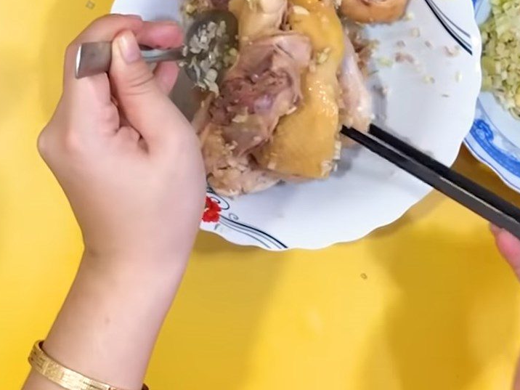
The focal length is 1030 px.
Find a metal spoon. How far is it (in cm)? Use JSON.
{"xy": [189, 55], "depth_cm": 63.0}
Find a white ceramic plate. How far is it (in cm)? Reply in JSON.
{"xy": [406, 83], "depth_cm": 66.4}
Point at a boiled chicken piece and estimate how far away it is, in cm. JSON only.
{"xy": [319, 94], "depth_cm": 61.0}
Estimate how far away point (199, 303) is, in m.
0.677
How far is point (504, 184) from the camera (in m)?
0.680
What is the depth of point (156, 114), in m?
0.542
